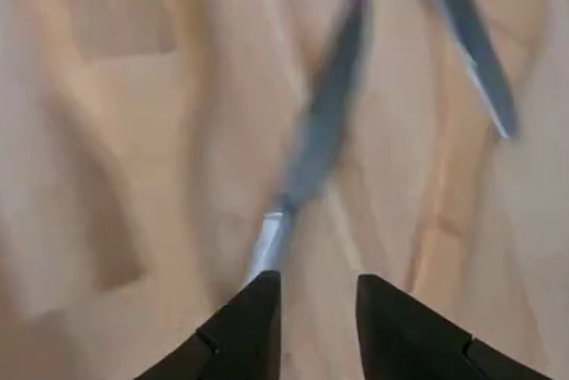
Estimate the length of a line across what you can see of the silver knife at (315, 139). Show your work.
Physical size ≈ 2.0 cm
Opposite edges: (297, 132), (339, 148)
Apparent size = √((339 - 297)² + (148 - 132)²) = 45 px
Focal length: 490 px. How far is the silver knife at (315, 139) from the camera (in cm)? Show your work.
Distance from the camera = focal length · physical size / apparent size = 490 · 2.0 / 45 = 21.8 cm
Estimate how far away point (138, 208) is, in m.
0.18
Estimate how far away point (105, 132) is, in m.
0.18
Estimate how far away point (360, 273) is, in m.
0.21
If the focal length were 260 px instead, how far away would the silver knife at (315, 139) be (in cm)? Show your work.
Distance from the camera = focal length · physical size / apparent size = 260 · 2.0 / 45 = 11.6 cm
